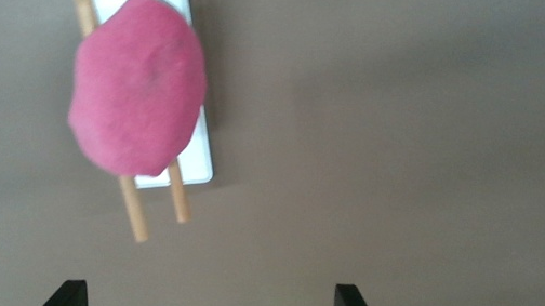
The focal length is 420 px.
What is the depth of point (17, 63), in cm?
49.1
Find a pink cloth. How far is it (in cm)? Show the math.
Position in the image: (140, 75)
Opposite edges: (75, 76), (204, 93)
Apparent size = sqrt((204 - 75)^2 + (93 - 76)^2) = 130 px
Physical size ≈ 12.2 cm
Distance from the camera = focal length * physical size / apparent size = 420 * 12.2 / 130 = 39.4 cm
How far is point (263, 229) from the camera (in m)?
0.572
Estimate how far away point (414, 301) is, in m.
0.615
